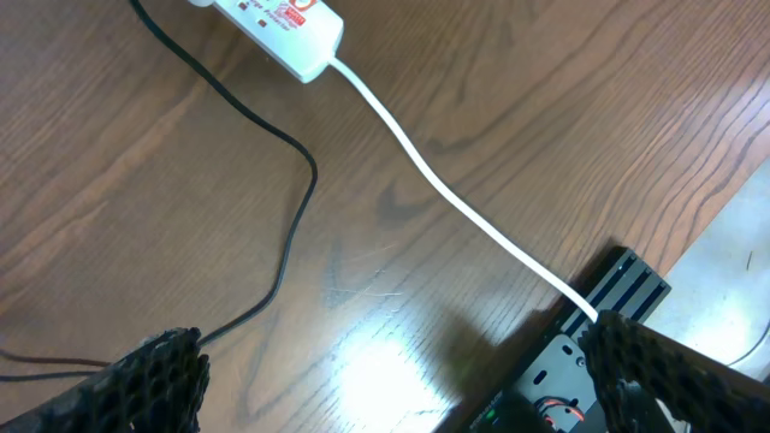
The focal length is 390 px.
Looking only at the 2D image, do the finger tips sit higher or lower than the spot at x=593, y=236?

Lower

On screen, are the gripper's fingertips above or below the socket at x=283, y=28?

Below

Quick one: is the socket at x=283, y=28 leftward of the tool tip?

Yes

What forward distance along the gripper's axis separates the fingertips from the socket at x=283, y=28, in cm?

30.1 centimeters

